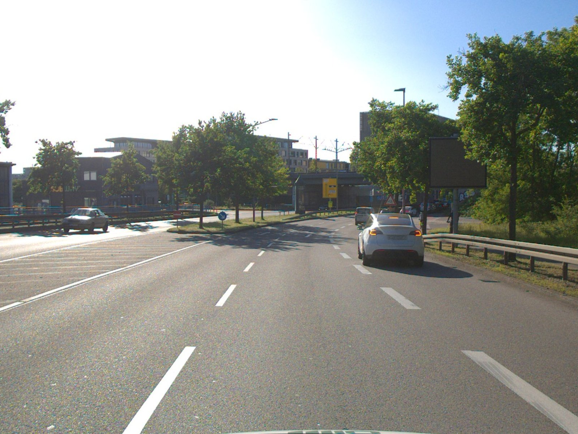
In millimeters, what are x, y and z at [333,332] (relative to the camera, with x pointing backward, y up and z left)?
(-7863, -1481, -601)

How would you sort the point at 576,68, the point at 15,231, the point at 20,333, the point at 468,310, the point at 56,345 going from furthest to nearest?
the point at 15,231 → the point at 576,68 → the point at 468,310 → the point at 20,333 → the point at 56,345

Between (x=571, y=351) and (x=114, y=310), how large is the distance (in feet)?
21.6

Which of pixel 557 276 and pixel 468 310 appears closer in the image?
pixel 468 310

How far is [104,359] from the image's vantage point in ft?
20.4

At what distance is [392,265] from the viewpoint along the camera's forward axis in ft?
61.9

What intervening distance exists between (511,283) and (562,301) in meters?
2.86

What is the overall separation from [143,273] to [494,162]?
1100 cm

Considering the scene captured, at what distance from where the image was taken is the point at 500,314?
9.50 m

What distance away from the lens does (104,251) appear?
22215mm

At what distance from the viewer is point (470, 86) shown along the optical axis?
17124 mm

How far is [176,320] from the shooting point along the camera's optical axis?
339 inches

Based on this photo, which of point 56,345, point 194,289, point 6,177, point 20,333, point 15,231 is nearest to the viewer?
point 56,345

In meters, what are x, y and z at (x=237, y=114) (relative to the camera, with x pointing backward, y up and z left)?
(-54.81, 9.15, 4.81)

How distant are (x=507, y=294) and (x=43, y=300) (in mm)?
9044

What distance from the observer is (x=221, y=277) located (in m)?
14.4

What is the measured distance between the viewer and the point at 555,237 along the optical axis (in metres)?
25.4

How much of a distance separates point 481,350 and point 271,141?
49.2m

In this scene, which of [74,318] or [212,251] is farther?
[212,251]

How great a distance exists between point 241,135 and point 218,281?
128 feet

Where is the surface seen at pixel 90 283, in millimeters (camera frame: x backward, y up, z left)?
(-12605, -1355, 4246)

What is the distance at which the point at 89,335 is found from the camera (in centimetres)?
749

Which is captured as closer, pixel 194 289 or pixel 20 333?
pixel 20 333
